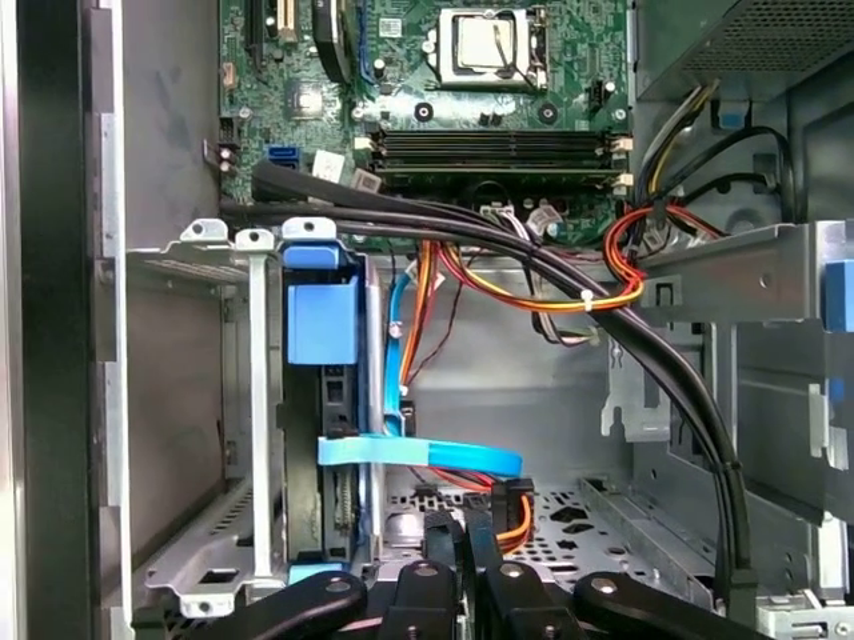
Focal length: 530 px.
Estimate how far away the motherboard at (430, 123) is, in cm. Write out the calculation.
Physical size: about 24.1 cm
Edge pixels: (220, 123), (630, 123)
Size in the image = 630 - 220 = 410 px
Depth = focal length * physical size / size in the image = 530 * 24.1 / 410 = 31.2 cm
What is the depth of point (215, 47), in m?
0.31
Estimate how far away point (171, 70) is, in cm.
24.7
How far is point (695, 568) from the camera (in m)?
0.21
